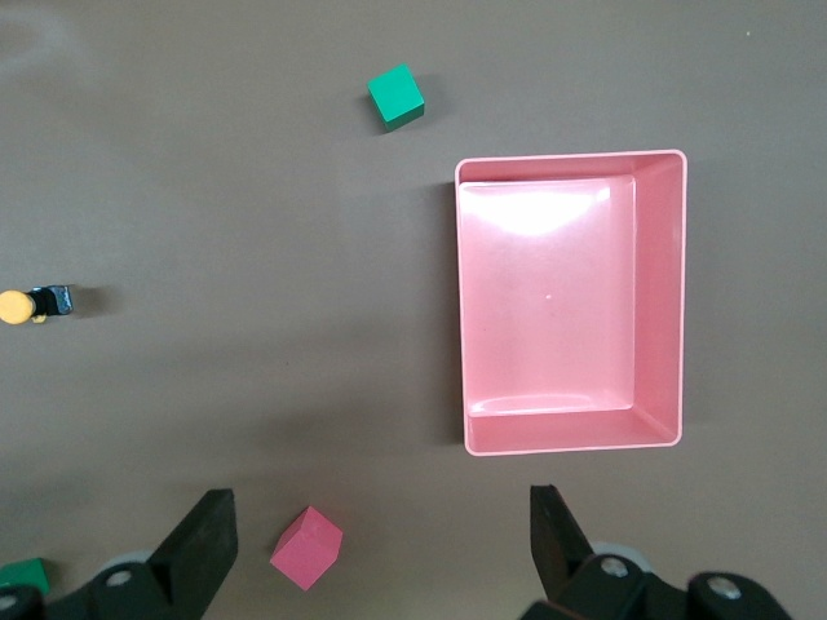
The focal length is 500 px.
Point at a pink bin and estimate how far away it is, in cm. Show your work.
Pixel: (659, 296)
Edges: (460, 307), (682, 299)
Size in pixels = √((682 - 460)² + (307 - 299)²) = 222 px
Physical size ≈ 25.2 cm
Depth = focal length × physical size / size in pixels = 500 × 25.2 / 222 = 56.8 cm
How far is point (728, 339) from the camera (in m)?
0.637
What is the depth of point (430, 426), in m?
0.653
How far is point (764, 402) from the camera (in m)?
0.649
